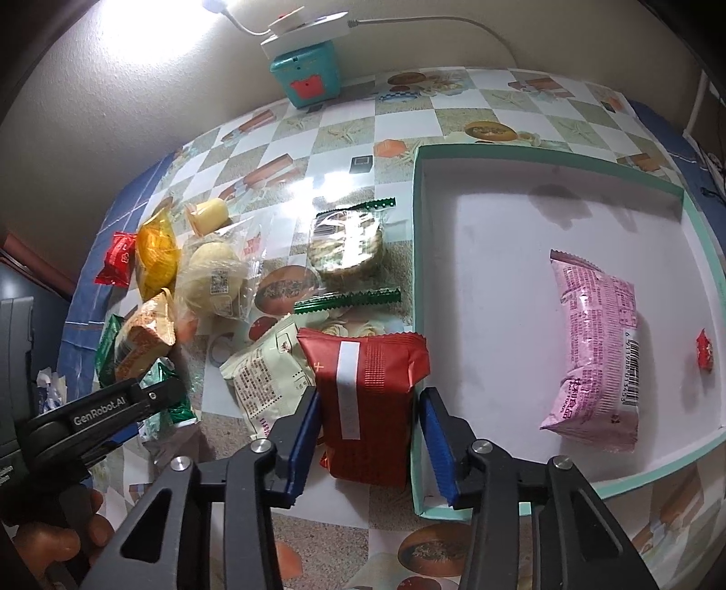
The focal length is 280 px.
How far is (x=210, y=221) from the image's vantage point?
0.216 m

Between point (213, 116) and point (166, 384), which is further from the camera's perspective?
point (213, 116)

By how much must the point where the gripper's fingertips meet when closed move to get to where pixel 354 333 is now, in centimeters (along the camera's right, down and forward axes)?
(-0.9, -2.8, 3.9)

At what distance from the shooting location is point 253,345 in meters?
0.179

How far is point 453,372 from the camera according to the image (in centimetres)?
14.5

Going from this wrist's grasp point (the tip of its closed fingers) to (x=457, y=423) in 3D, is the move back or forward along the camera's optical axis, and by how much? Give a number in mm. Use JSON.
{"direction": "back", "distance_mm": 40}

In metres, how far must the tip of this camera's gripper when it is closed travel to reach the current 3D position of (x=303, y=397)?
0.035

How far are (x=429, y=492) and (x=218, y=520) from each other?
153mm

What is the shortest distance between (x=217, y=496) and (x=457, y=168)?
23.3 centimetres

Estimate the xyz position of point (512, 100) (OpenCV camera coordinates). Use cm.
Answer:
(17.1, -26.0, 21.9)

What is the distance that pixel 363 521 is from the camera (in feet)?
0.423

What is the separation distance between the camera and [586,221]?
15.3 centimetres

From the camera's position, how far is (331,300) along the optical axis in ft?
0.559

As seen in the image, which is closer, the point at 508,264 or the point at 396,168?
the point at 508,264

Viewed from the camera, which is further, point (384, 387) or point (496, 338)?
point (496, 338)

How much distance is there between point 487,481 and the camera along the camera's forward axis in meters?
0.061

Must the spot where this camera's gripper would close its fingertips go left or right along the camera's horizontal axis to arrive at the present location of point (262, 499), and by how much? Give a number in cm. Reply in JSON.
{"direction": "left", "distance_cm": 2.8}

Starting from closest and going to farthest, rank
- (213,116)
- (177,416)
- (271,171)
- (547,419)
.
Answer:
(547,419) → (177,416) → (271,171) → (213,116)

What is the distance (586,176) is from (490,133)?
0.100 m

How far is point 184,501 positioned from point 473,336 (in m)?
0.151

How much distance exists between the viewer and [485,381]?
13.9 cm

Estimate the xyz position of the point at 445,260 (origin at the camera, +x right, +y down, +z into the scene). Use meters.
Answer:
(0.048, -0.037, 0.168)

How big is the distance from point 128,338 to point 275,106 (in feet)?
1.253

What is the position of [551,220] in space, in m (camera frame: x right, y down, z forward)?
(0.132, -0.072, 0.160)

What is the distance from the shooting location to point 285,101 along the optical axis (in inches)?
12.61

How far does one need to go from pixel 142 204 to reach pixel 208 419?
16.43 inches

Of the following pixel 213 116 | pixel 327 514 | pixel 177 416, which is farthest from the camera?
pixel 213 116
